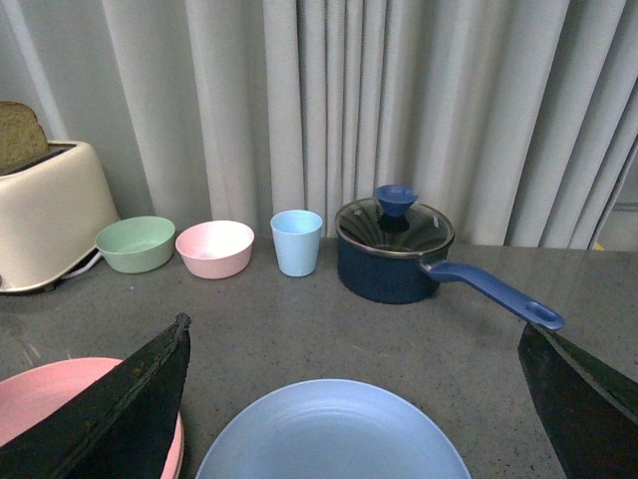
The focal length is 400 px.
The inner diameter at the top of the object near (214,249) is 10.7 cm.
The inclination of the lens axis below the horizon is 29 deg.
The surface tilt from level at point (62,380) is 45 deg.
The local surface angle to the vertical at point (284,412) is 53 deg.
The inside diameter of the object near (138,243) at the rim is 10.9 cm.
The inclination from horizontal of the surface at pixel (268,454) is 14 deg.
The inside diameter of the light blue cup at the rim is 7.7 cm.
